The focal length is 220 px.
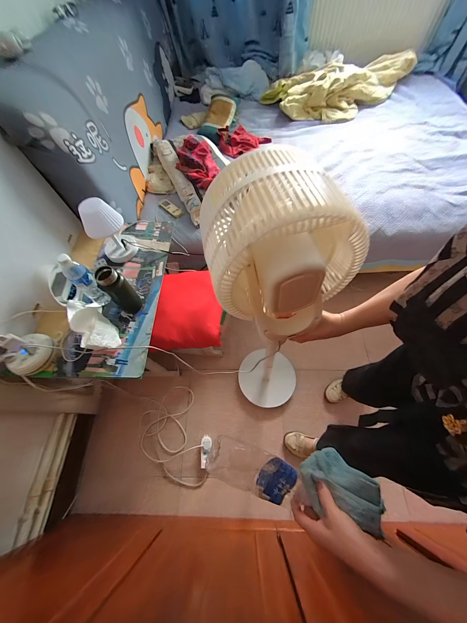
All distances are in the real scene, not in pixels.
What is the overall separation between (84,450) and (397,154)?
7.248ft

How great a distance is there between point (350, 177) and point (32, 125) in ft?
4.440

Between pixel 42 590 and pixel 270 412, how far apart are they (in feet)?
2.880

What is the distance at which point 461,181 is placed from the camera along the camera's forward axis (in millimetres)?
1118

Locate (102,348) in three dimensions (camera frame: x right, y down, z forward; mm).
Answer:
(-396, 111, 665)

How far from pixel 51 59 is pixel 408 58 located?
2177 millimetres

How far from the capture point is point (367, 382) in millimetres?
774

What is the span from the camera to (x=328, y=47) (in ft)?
5.156

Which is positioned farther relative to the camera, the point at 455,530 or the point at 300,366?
the point at 300,366

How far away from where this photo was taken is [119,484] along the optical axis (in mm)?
962

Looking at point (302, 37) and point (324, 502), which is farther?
point (302, 37)

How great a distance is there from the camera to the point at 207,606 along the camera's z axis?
1.754 ft

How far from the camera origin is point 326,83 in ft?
4.583

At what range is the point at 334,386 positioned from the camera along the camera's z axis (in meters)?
1.103

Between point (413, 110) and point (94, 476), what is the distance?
274.4 cm

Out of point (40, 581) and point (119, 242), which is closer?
point (40, 581)

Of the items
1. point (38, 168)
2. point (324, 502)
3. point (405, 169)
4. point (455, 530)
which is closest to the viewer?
point (324, 502)

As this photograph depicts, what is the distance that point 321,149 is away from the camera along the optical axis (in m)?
1.318

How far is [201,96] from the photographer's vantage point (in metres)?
1.653

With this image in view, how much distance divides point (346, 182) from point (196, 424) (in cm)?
146.7

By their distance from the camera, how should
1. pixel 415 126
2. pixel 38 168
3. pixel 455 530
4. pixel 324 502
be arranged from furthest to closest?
pixel 415 126, pixel 38 168, pixel 455 530, pixel 324 502

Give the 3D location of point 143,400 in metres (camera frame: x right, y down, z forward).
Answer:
(-0.465, 0.461, 1.133)

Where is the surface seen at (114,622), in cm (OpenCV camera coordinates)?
(-25.7, 67.0, 47.3)
